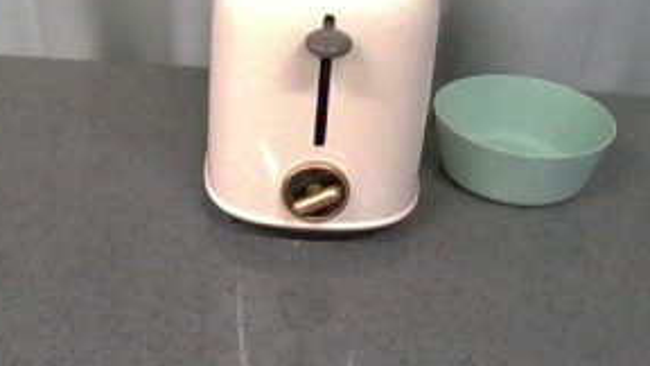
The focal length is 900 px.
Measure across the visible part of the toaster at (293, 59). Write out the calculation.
True span ≈ 12.4 cm
Endpoints: (210, 56), (431, 64)
Span in the image = √((431 − 210)² + (64 − 56)²) = 221 px
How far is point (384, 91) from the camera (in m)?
0.494
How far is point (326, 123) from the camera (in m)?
0.499
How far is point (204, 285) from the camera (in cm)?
51.9
